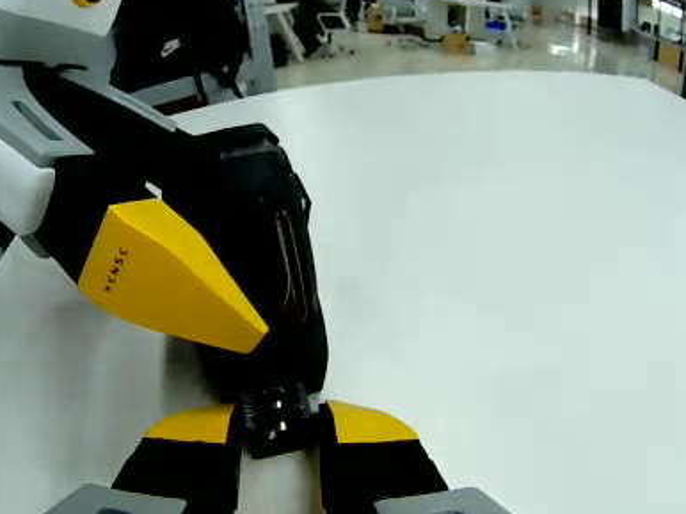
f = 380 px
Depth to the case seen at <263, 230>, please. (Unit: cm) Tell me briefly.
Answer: I'd say 11.4 cm.
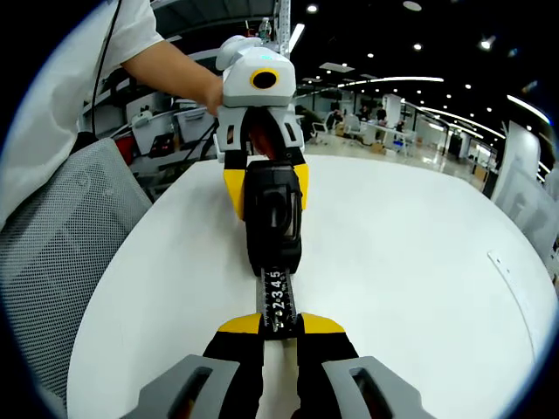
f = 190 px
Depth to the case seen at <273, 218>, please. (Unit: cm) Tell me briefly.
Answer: I'd say 14.0 cm.
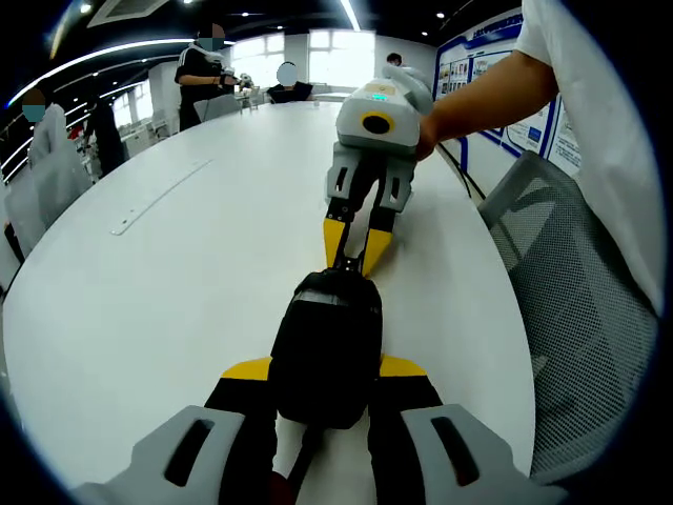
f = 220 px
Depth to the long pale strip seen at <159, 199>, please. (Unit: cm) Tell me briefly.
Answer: I'd say 32.7 cm.
